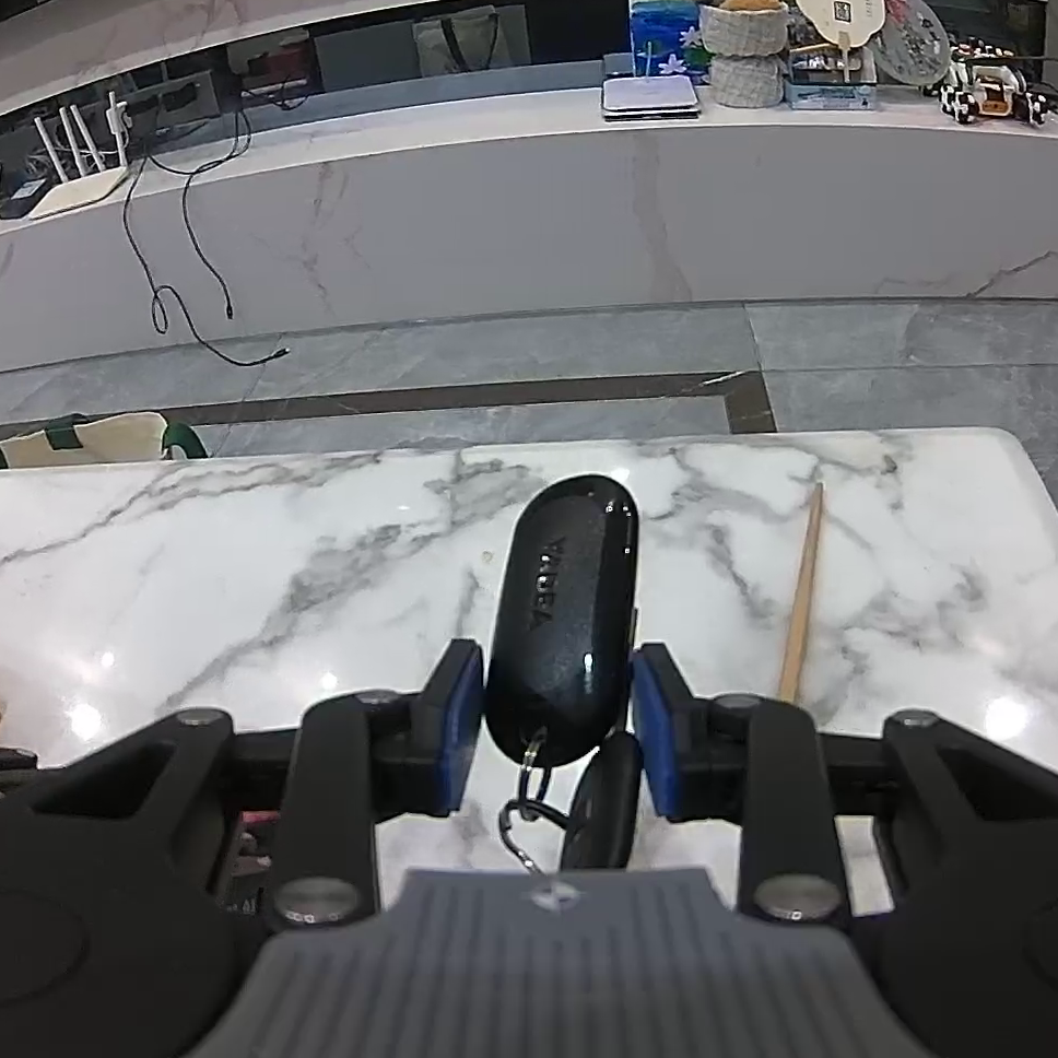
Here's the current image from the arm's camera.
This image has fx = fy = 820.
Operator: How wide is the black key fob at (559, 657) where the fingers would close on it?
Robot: Approximately 2.3 centimeters.
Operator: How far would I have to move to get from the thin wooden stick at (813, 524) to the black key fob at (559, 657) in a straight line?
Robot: Approximately 24.3 centimeters.
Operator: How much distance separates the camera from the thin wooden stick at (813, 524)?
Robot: Approximately 34.8 centimeters.
